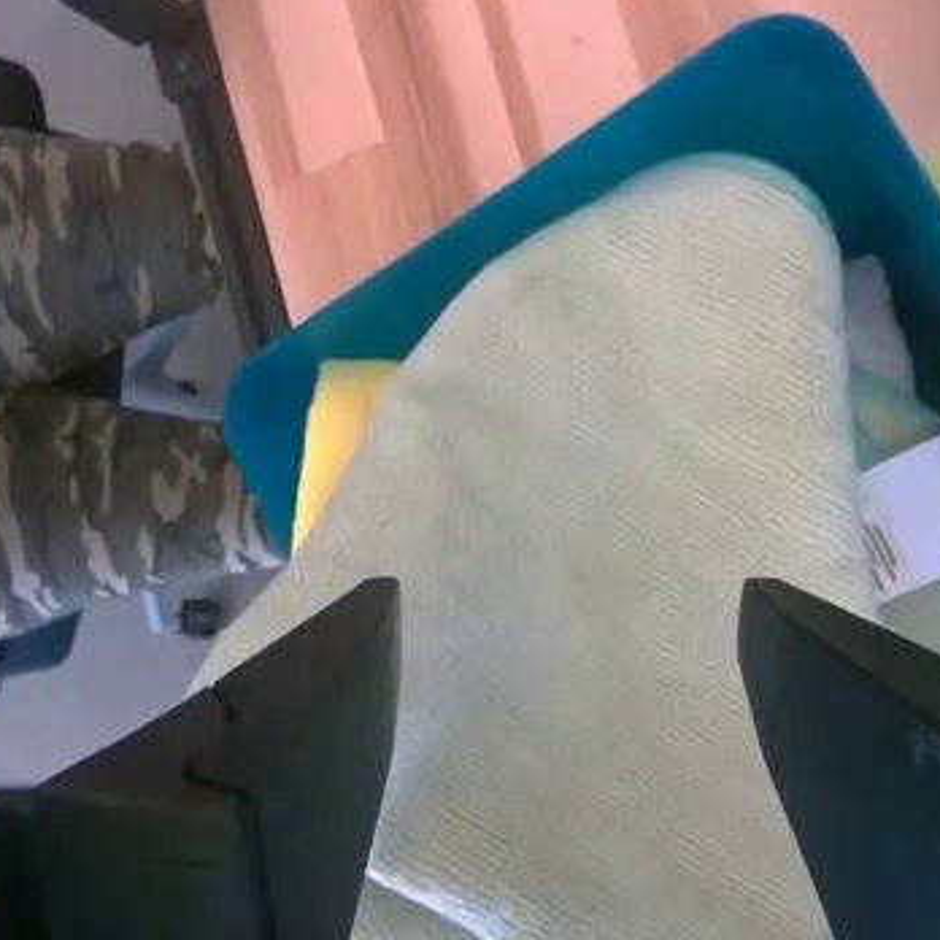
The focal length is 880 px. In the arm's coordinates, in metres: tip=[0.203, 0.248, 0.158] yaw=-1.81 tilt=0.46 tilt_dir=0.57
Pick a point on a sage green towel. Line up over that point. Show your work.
Sage green towel: at (619, 509)
Spot straight below the gripper: (681, 519)
Error right in the image ≈ -0.014 m
Error up in the image ≈ 0.003 m
Image right, in the arm's axes = (cos(yaw), sin(yaw)) = (cos(-1.81), sin(-1.81)) = (-0.237, -0.972)
Image up, in the arm's axes = (-sin(yaw), cos(yaw)) = (0.972, -0.237)
Move = error right × image right + error up × image up = -0.014 × (-0.237, -0.972) + 0.003 × (0.972, -0.237) = (0.006, 0.013) m
Goal = tip + move = (0.203, 0.248) + (0.006, 0.013) = (0.209, 0.261) m
Distance to move = √(0.006² + 0.013²) = 0.014 m
Lined up before moving (within 0.02 m)? 0.014 < 0.02, so yes
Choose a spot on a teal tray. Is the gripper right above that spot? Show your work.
Teal tray: at (754, 90)
Spot straight below the gripper: (681, 519)
Error right in the image ≈ 0.013 m
Error up in the image ≈ 0.106 m
Image right, in the arm's axes = (cos(yaw), sin(yaw)) = (cos(-1.81), sin(-1.81)) = (-0.237, -0.972)
Image up, in the arm's axes = (-sin(yaw), cos(yaw)) = (0.972, -0.237)
Move = error right × image right + error up × image up = 0.013 × (-0.237, -0.972) + 0.106 × (0.972, -0.237) = (0.100, -0.038) m
Goal = tip + move = (0.203, 0.248) + (0.100, -0.038) = (0.303, 0.210) m
Distance to move = √(0.100² + (-0.038)²) = 0.107 m
Lined up (within 0.02 m)? 0.107 ≥ 0.02, so no
